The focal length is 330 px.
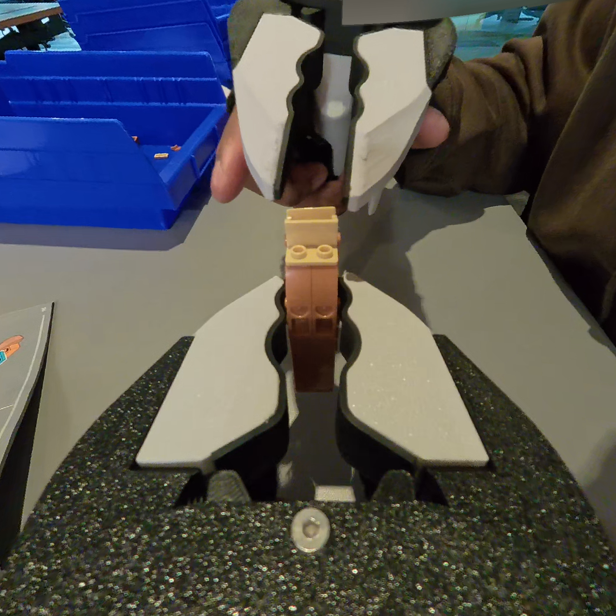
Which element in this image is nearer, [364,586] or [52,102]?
[364,586]

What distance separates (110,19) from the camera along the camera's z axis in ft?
1.782

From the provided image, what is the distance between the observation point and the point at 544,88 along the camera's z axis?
0.966ft

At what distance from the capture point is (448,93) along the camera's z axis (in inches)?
10.61

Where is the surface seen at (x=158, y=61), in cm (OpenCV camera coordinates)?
(-17.2, -28.5, 38.2)

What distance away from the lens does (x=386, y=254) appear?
28.8 centimetres

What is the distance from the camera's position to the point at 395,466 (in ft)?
0.215

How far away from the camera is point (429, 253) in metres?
0.288

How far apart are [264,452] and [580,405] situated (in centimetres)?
20.8

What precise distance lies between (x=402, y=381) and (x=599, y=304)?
0.808 feet

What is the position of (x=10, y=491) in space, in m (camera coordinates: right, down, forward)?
(-0.150, 0.092, 0.172)

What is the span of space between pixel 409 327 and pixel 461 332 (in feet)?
0.507

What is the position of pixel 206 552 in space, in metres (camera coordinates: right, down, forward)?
(-0.014, 0.035, 0.048)

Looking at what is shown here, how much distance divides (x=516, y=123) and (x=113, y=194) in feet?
1.208

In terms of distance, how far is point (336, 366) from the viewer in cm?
21.5

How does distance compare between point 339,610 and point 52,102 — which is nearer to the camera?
point 339,610

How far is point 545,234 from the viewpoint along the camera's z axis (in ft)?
0.920

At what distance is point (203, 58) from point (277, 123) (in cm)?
36.7

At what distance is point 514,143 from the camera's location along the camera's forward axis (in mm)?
310

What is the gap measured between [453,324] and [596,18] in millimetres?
261
